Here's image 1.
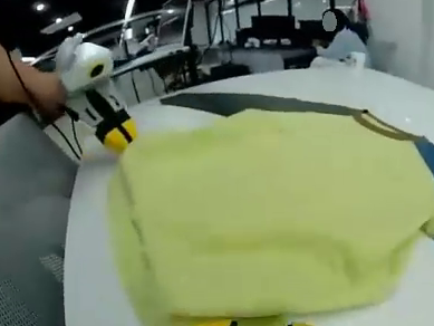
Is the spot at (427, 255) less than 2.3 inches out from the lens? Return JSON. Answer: {"estimate": false}
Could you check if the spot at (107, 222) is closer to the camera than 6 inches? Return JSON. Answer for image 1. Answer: {"estimate": false}
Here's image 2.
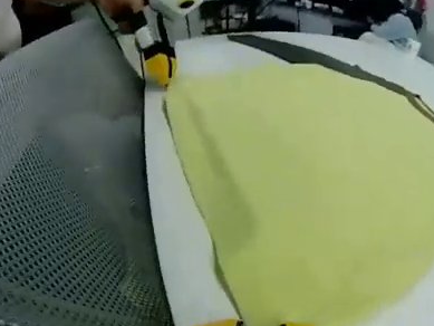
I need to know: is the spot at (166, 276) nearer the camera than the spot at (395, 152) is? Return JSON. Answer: {"estimate": true}
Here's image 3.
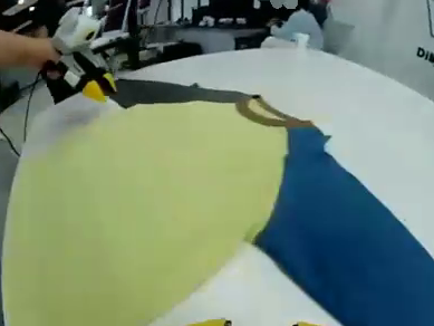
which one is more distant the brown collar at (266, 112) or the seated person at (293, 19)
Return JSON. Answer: {"estimate": "seated person"}
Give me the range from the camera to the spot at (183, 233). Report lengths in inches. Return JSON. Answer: {"estimate_in": 7.5}
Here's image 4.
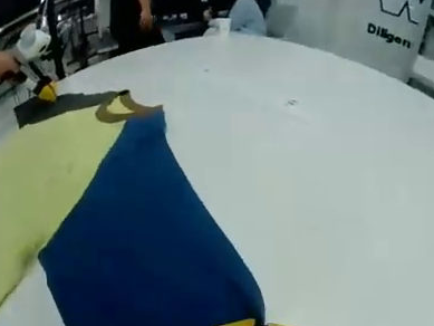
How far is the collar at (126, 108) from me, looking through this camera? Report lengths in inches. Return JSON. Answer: {"estimate_in": 12.6}
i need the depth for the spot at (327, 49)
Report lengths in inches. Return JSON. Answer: {"estimate_in": 83.4}
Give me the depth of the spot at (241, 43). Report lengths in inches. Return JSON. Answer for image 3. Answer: {"estimate_in": 83.4}
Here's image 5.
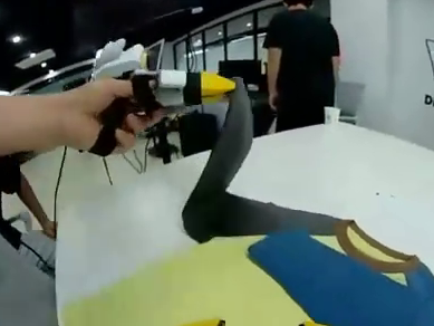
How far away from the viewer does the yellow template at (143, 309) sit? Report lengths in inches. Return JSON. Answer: {"estimate_in": 9.0}
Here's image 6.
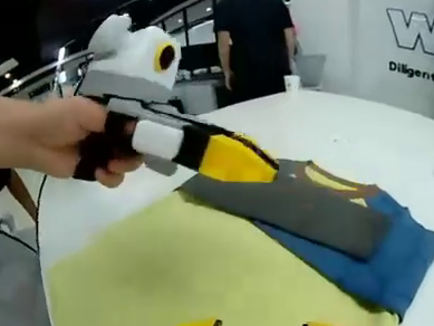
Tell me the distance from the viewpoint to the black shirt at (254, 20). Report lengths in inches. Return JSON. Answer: {"estimate_in": 50.7}
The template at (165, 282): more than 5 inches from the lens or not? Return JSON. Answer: {"estimate": true}
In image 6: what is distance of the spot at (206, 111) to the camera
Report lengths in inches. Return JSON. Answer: {"estimate_in": 96.6}
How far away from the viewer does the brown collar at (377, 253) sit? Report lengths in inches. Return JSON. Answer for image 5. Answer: {"estimate_in": 9.8}
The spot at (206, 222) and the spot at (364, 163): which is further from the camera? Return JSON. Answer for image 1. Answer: {"estimate": "spot at (364, 163)"}
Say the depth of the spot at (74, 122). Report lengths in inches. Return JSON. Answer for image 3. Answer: {"estimate_in": 16.9}
